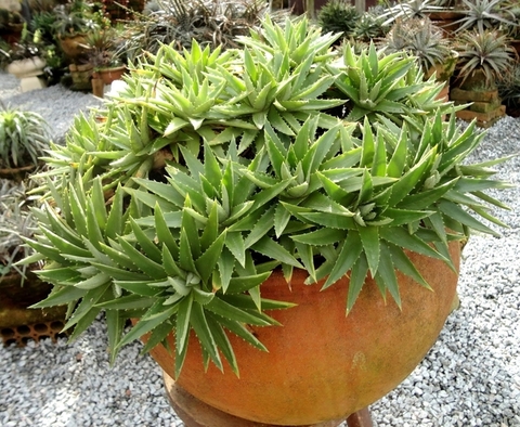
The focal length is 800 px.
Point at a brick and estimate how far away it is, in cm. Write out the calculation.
Location: (473, 95)
Edge pixels: (450, 94), (498, 98)
Size in the image = √((498 − 450)² + (98 − 94)²) = 48 px
Physical size ≈ 18.7 cm
Distance = focal length × physical size ÷ size in the image = 800 × 18.7 ÷ 48 = 311.7 cm
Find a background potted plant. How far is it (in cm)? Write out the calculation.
Location: (424, 49)
Edge pixels: (395, 23), (452, 73)
Size in the image = √((452 − 395)² + (73 − 23)²) = 76 px
Physical size ≈ 27.5 cm
Distance = focal length × physical size ÷ size in the image = 800 × 27.5 ÷ 76 = 289.5 cm
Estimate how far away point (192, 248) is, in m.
1.424
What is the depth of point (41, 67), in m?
4.242
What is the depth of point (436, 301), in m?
1.507
